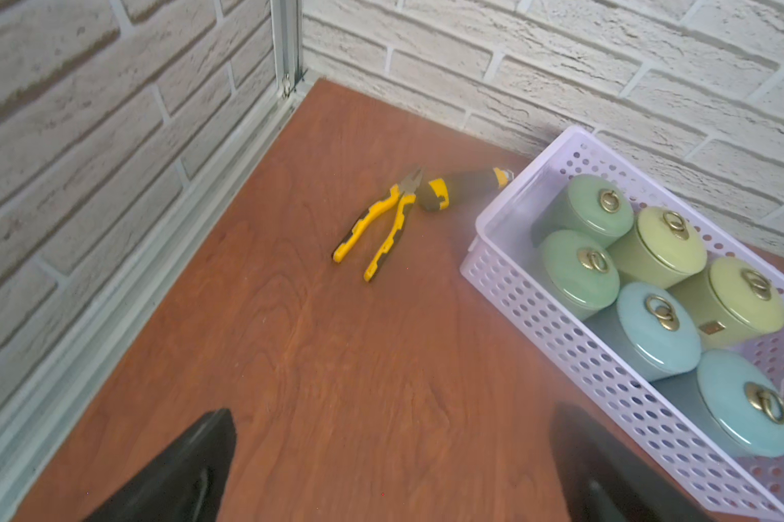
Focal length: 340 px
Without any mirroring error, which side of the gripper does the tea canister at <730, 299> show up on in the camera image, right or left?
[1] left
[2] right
2
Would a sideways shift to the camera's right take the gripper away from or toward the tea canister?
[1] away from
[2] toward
2
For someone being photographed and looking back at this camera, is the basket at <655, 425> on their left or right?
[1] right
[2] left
2
